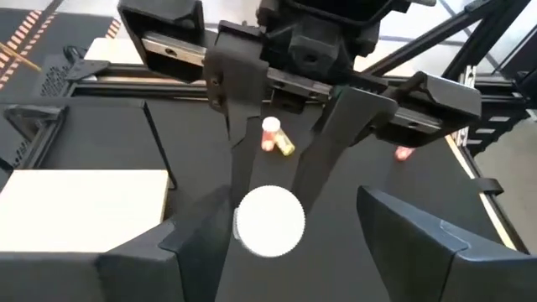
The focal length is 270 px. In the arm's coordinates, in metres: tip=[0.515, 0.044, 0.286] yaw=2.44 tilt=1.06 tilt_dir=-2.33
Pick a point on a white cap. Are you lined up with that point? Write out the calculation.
White cap: at (268, 220)
Going straight down, the gripper lands at: (295, 201)
Gap right in the picture ≈ -0.011 m
Gap up in the picture ≈ -0.008 m
Picture right, in the arm's axes = (cos(yaw), sin(yaw)) = (cos(2.44), sin(2.44)) = (-0.764, 0.645)
Picture up, in the arm's axes = (-sin(yaw), cos(yaw)) = (-0.645, -0.764)
Move = gap right * picture right + gap up * picture up = -0.011 * (-0.764, 0.645) + (-0.008) * (-0.645, -0.764) = (0.014, -0.001) m
New position = tip + move = (0.515, 0.044) + (0.014, -0.001) = (0.529, 0.043) m
Length of the move = sqrt(0.014^2 + (-0.001)^2) = 0.014 m
Lined up (within 0.02 m)? 0.014 < 0.02, so yes
